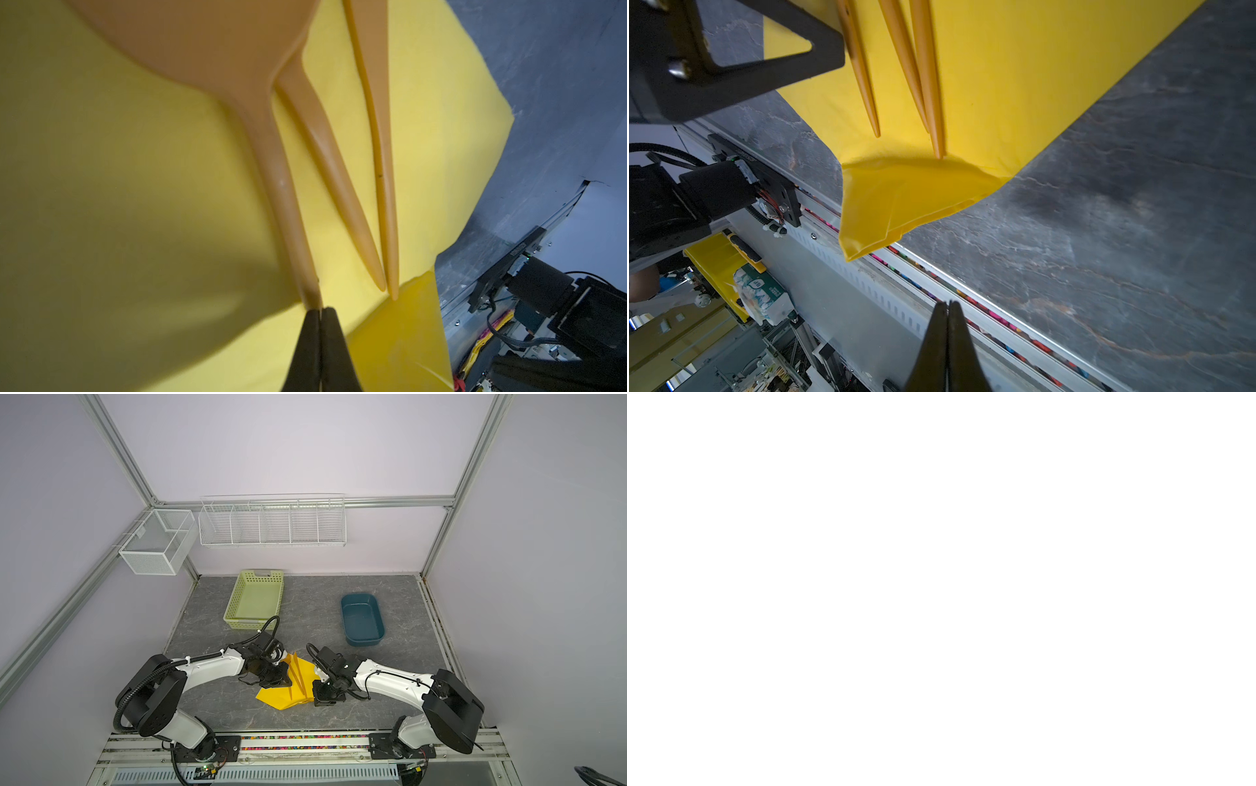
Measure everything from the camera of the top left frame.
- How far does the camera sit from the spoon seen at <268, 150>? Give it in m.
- 0.061 meters
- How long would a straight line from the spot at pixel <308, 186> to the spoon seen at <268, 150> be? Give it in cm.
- 2.2 centimeters
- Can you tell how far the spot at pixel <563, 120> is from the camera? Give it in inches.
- 7.8 inches
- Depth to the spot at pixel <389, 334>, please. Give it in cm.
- 13.9 centimeters
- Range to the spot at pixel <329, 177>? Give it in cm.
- 7.8 centimeters
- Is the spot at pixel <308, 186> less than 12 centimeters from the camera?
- Yes
